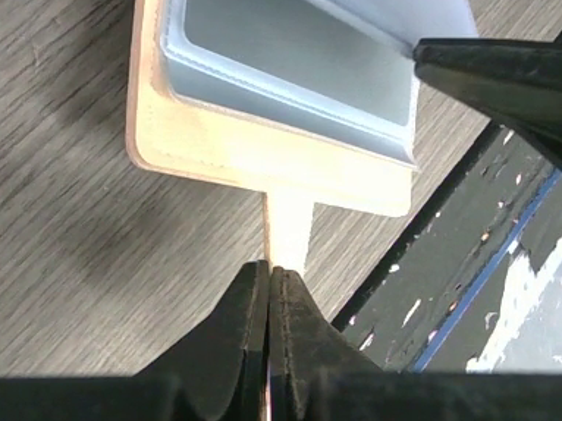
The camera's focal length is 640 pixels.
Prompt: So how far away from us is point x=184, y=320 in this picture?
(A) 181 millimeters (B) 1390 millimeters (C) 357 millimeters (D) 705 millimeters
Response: A

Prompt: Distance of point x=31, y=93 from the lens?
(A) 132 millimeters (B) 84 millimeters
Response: A

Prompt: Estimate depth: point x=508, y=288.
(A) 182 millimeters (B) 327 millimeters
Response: B

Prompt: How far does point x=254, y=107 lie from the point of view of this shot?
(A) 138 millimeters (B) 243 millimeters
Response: A

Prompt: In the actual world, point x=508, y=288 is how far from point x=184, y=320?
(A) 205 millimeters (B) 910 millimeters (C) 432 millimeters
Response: A

